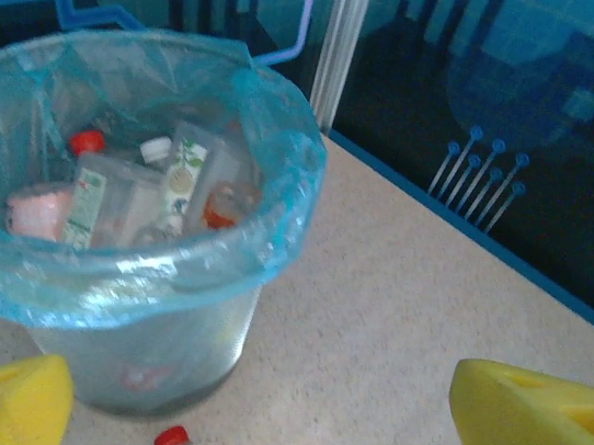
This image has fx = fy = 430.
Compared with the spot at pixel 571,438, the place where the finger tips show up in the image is higher.
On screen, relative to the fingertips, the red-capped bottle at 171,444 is lower.
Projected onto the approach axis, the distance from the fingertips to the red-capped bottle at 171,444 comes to 17 cm.
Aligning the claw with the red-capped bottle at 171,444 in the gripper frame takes 8 cm to the left and 26 cm down.
